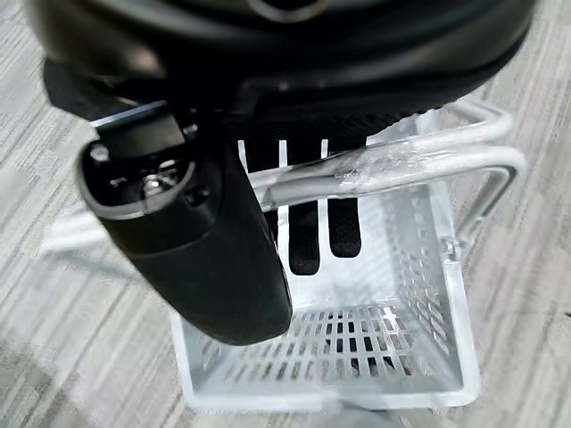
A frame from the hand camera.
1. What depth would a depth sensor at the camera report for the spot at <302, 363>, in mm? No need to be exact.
Looking through the camera, the spot at <302, 363> is about 300 mm away.
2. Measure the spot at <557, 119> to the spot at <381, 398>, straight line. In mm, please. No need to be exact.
The distance of the spot at <557, 119> from the spot at <381, 398> is about 748 mm.
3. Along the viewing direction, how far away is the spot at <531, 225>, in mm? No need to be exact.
Looking through the camera, the spot at <531, 225> is about 556 mm away.
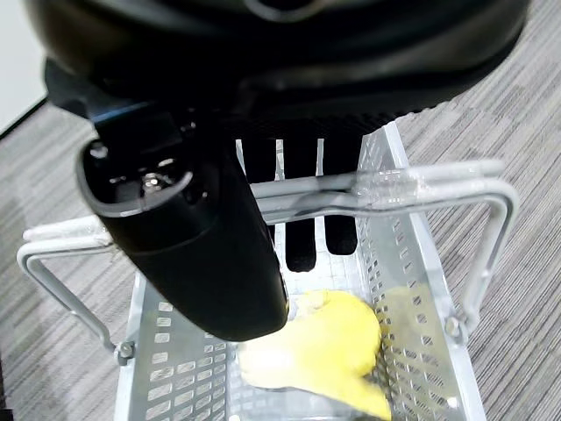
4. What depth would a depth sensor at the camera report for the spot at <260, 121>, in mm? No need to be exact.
Looking through the camera, the spot at <260, 121> is about 61 mm away.
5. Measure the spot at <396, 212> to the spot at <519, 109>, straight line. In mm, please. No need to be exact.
The distance of the spot at <396, 212> from the spot at <519, 109> is about 939 mm.
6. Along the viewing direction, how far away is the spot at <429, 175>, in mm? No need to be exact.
Looking through the camera, the spot at <429, 175> is about 90 mm away.
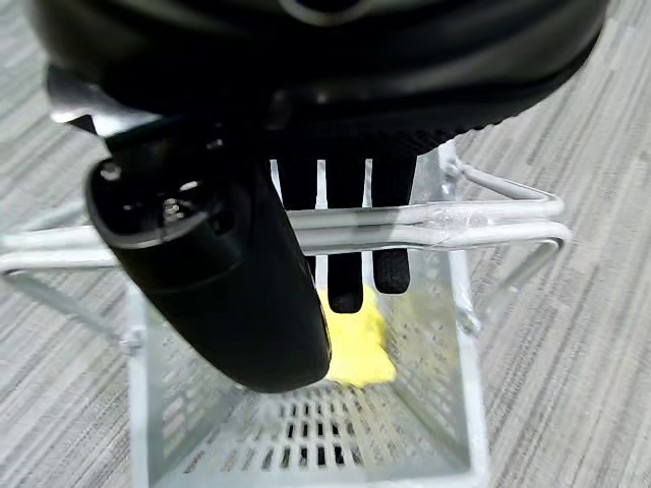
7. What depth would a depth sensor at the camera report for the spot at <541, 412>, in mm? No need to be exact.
Looking through the camera, the spot at <541, 412> is about 543 mm away.
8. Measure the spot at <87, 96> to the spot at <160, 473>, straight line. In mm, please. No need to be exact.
The distance of the spot at <87, 96> from the spot at <160, 473> is about 265 mm.
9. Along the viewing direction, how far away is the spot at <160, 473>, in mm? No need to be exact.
Looking through the camera, the spot at <160, 473> is about 222 mm away.
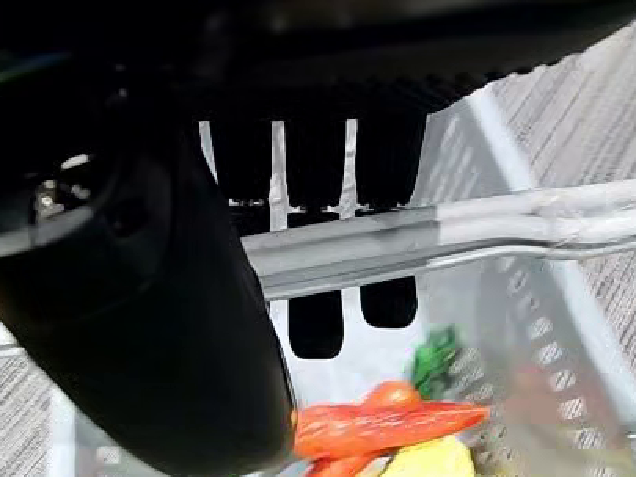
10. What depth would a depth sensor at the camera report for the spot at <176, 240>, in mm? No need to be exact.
Looking through the camera, the spot at <176, 240> is about 61 mm away.
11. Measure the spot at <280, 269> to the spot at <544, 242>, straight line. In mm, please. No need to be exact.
The distance of the spot at <280, 269> from the spot at <544, 242> is about 78 mm.
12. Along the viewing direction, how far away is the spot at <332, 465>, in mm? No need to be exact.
Looking through the camera, the spot at <332, 465> is about 356 mm away.
